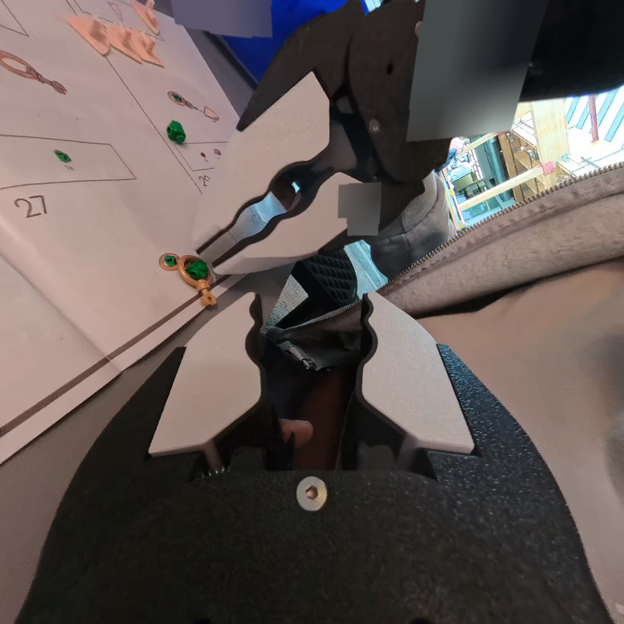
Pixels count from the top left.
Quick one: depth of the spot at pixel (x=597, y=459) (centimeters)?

Somewhere near 15.3 centimeters.

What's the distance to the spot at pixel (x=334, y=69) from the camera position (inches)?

Roughly 4.5 inches from the viewpoint.

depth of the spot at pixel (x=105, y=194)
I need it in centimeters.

The camera is 11.6 centimeters from the spot at pixel (x=105, y=194).

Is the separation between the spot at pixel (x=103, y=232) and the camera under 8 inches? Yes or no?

yes

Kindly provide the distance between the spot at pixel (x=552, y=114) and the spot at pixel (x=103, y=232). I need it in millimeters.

Roughly 6525 millimeters.

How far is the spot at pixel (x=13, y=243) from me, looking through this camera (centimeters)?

I'd estimate 8.8 centimeters.

